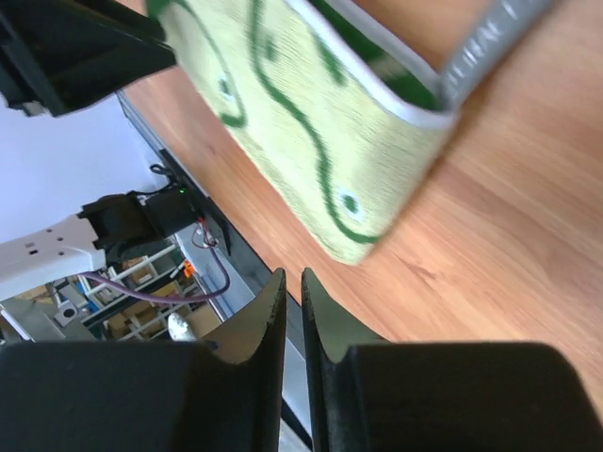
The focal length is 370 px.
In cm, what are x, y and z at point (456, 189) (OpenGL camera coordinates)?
(6.3, 1.4, -14.3)

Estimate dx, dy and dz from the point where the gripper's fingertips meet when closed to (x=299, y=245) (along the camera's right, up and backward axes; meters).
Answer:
(0.003, 0.002, -0.163)

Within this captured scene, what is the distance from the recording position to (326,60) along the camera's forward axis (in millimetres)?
141

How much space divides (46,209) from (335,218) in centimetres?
76.4

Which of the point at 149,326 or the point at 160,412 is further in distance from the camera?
the point at 149,326

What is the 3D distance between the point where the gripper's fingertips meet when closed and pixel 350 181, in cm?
5.2

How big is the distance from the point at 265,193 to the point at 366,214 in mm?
157

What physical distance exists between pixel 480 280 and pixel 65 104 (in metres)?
0.253

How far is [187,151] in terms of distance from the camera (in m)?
0.474

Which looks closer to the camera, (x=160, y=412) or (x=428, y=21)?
(x=160, y=412)

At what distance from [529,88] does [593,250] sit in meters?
0.054

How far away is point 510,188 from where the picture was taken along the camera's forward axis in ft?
0.406

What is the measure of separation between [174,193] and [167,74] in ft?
0.603

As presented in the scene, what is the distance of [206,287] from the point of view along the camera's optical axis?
2.787 ft

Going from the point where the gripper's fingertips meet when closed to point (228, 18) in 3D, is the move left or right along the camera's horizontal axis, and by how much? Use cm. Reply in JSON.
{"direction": "left", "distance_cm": 3.5}

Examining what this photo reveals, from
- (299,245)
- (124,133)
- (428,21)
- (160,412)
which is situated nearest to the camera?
(160,412)

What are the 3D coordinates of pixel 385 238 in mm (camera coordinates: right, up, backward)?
(49, -8, -201)

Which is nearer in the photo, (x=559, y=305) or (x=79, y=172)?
(x=559, y=305)

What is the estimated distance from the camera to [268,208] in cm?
33.0

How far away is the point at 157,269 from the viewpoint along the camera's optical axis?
187.78 inches

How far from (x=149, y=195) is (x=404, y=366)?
21.11 inches

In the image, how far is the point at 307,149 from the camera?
190mm

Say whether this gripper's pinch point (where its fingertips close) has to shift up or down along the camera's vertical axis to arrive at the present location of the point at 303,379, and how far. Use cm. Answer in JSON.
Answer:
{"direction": "down", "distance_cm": 21.6}

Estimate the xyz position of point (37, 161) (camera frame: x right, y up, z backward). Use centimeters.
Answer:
(-48.8, 11.8, -67.5)

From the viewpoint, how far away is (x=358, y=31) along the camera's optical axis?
0.135 m

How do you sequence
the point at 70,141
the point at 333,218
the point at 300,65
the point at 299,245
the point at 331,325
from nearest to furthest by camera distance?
the point at 331,325, the point at 300,65, the point at 333,218, the point at 299,245, the point at 70,141

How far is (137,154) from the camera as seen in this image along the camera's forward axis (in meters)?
0.801
